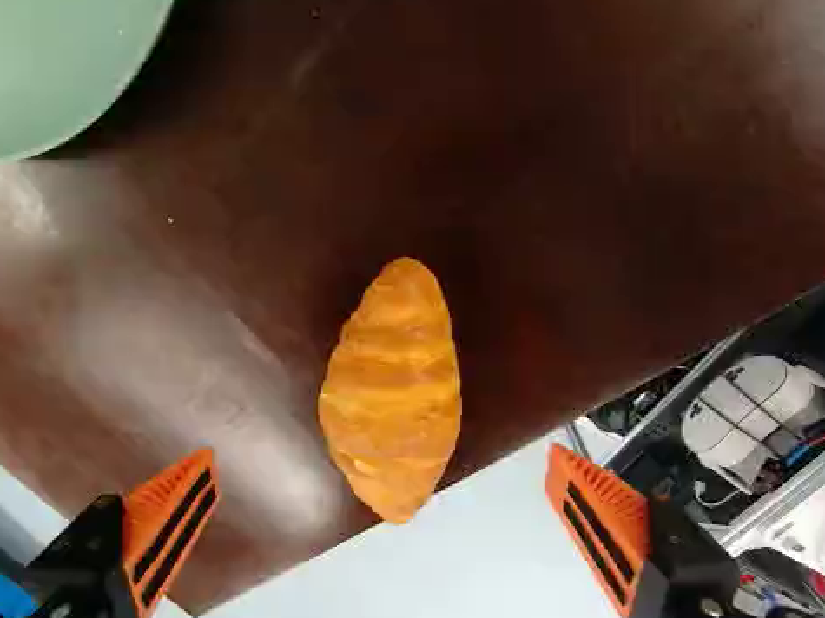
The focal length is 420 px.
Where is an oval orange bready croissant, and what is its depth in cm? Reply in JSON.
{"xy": [389, 400], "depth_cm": 17.8}
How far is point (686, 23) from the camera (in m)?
0.144
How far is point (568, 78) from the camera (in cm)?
15.7
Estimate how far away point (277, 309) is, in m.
0.214
